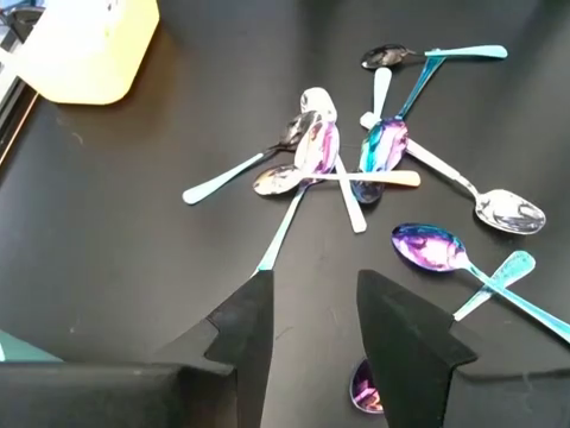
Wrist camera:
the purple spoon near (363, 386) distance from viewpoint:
11.9 inches
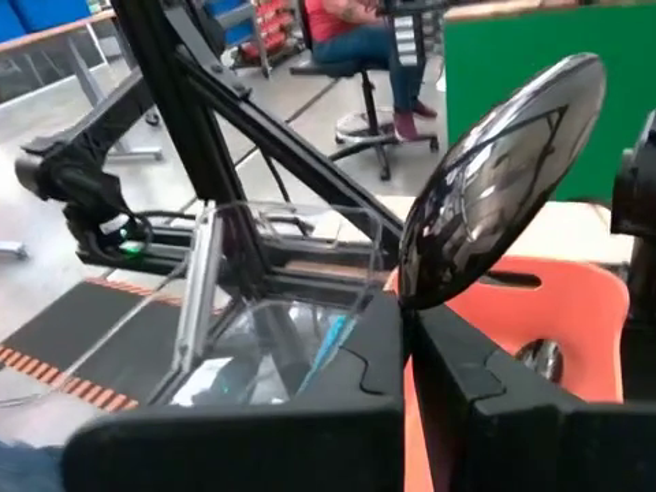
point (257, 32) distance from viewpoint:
178.8 inches
